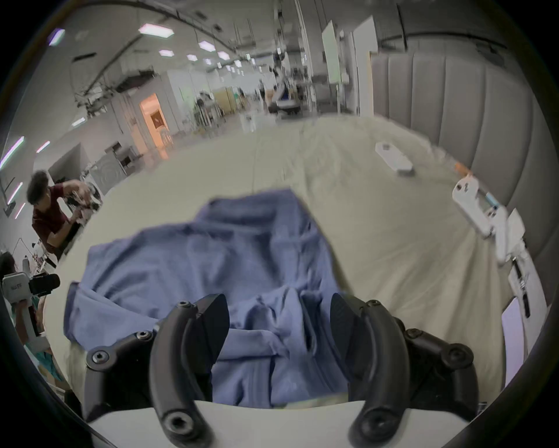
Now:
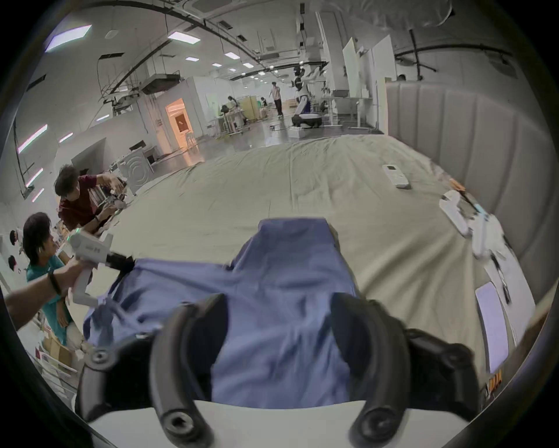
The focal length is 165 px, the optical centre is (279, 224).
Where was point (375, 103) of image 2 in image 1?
[355, 88]
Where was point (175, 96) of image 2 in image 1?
[150, 92]
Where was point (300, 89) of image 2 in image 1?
[277, 76]
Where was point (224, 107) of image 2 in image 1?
[200, 100]
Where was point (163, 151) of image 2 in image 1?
[139, 151]
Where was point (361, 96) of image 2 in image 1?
[340, 81]
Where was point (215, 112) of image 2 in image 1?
[190, 106]
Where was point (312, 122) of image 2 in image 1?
[290, 109]
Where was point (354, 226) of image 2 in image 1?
[346, 233]
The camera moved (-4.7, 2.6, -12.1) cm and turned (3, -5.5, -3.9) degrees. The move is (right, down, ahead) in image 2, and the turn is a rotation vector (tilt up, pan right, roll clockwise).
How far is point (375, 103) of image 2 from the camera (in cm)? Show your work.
Same point in image 1: (355, 88)
Lens distortion: too large to triangulate
Estimated depth ≈ 231.3 cm
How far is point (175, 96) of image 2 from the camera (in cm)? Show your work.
Same point in image 1: (150, 92)
Lens distortion: too large to triangulate
Estimated depth ≈ 461.6 cm
